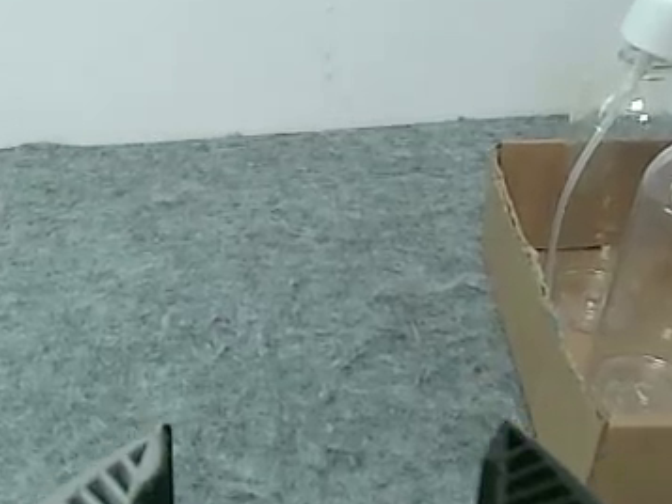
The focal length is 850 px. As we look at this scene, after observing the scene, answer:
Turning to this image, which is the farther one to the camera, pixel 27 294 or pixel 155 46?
pixel 155 46

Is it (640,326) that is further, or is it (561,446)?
(640,326)

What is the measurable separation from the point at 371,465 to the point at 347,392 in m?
0.04

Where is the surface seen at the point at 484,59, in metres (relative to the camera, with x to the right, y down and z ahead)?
(0.079, -0.103, 0.475)

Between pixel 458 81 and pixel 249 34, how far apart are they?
0.12 m

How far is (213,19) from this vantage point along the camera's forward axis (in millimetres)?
443

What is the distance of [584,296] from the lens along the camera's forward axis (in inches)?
13.96

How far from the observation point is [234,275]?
0.37m

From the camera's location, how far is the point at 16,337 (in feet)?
1.09

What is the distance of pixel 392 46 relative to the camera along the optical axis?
1.521 feet

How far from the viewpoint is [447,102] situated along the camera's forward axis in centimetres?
48.6

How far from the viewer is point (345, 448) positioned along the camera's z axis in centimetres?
28.7

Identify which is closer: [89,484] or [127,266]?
[89,484]

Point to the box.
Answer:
(548, 254)

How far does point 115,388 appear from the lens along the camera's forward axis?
0.31 m

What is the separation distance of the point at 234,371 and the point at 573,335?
132 mm

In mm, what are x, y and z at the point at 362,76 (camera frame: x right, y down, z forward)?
(14, -95, 471)

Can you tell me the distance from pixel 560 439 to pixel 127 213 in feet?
0.78
